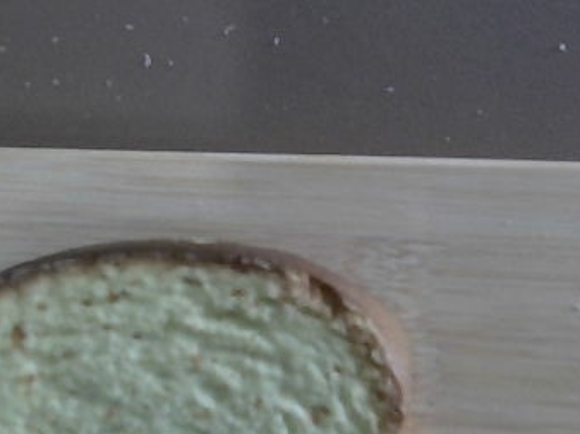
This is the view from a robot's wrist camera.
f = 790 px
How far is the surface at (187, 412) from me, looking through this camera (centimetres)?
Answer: About 14.7 cm from the camera.
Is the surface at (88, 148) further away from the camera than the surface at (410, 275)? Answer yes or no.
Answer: Yes
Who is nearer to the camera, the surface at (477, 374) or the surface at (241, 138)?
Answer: Looks like the surface at (477, 374).
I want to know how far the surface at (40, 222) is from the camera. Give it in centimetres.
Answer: The depth is 17.7 cm.
